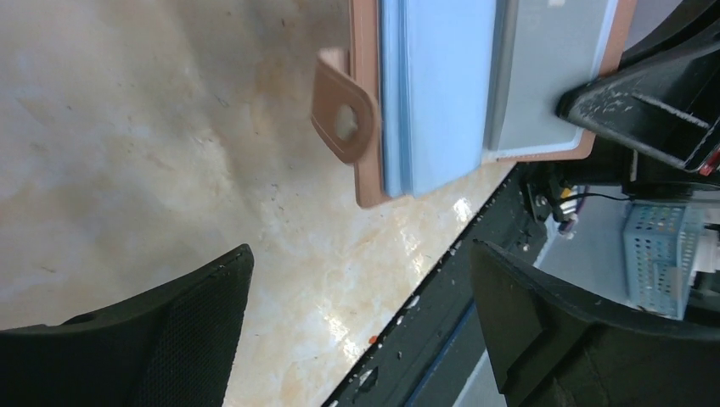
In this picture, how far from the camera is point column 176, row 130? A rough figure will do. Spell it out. Six inches.
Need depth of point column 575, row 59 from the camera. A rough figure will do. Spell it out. Seven inches.
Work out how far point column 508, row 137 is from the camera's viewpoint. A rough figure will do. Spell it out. Seven inches.
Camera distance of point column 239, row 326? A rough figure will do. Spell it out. Five inches.
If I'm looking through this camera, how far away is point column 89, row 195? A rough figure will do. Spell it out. Five inches.
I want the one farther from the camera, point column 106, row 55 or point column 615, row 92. Point column 615, row 92.
